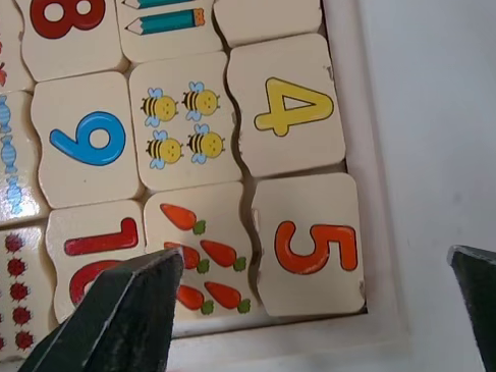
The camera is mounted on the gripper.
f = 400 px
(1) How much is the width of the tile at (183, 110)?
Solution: 28 mm.
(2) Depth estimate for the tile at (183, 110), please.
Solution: 109 mm.
